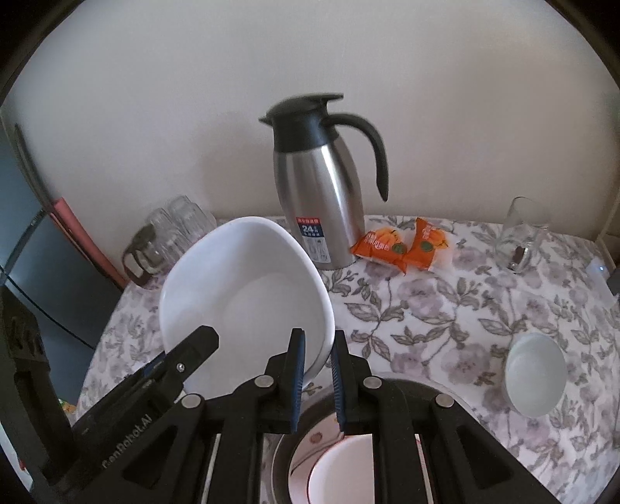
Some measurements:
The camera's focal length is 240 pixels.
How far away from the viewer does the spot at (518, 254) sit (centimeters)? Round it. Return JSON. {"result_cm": 28}
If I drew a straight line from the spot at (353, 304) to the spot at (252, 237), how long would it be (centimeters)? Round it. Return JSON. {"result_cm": 24}
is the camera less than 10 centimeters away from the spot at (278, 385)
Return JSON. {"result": true}
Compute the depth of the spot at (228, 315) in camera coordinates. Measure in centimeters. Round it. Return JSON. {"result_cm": 18}
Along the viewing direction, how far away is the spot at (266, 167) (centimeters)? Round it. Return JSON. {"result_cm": 47}
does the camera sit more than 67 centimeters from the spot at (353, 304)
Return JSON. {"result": false}
